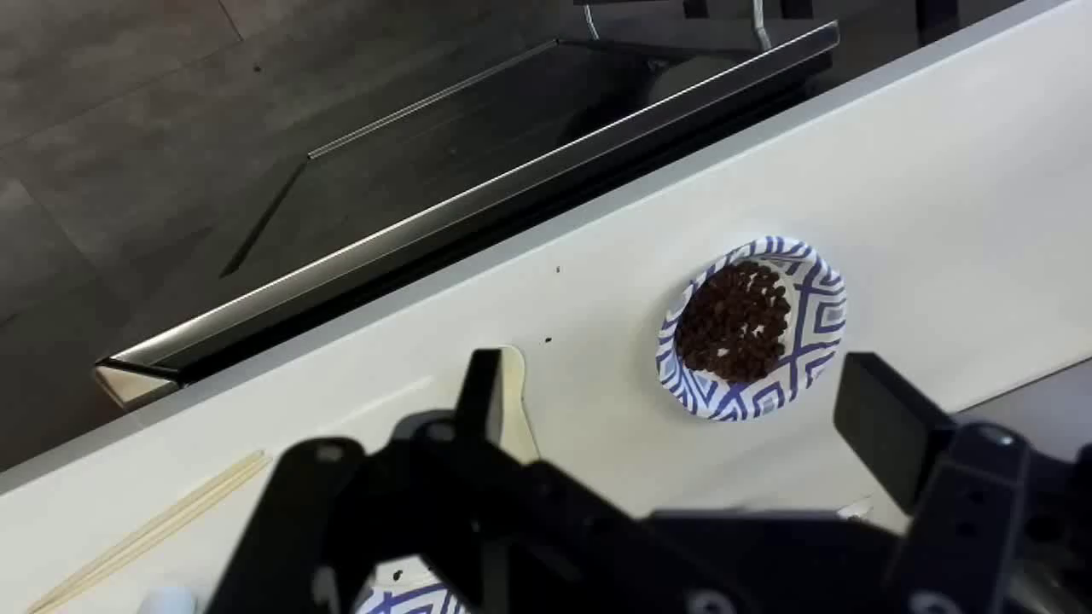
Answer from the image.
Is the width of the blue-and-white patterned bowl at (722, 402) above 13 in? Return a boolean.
false

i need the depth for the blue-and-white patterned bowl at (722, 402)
19.2 in

